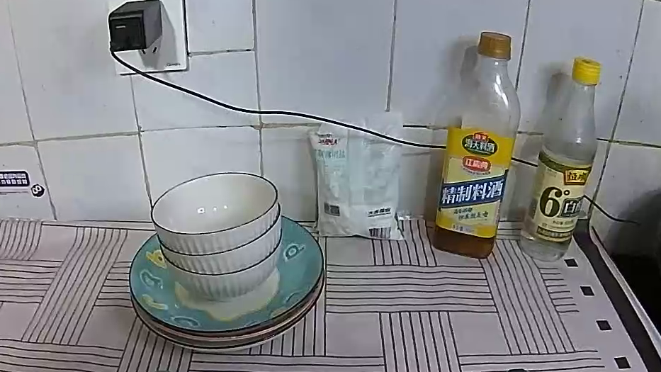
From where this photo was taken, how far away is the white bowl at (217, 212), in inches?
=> 20.9 inches
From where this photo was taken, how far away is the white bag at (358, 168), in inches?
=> 23.0 inches
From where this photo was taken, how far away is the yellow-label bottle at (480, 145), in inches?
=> 20.9 inches
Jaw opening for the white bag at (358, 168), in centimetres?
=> 9.3 centimetres
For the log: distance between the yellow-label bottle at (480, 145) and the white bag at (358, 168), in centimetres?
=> 14.0 centimetres
